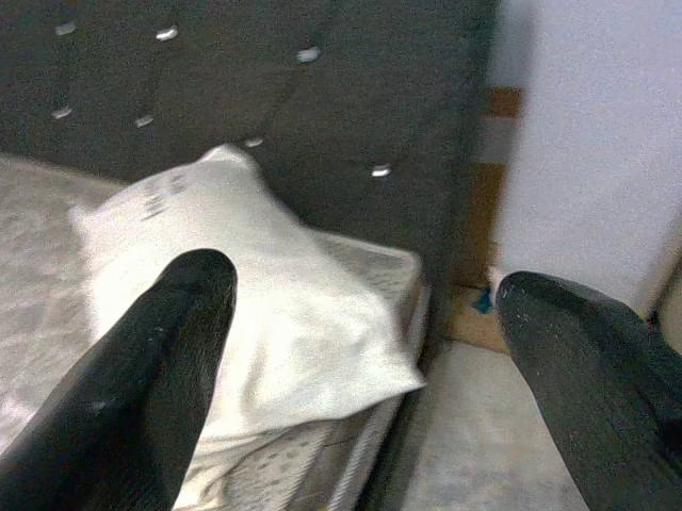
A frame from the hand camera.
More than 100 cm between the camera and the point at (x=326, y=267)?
nope

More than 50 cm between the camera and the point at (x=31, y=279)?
yep

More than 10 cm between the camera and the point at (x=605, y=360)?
nope

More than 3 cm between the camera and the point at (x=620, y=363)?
yep

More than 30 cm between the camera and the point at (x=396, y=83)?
yep

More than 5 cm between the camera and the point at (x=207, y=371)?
yep

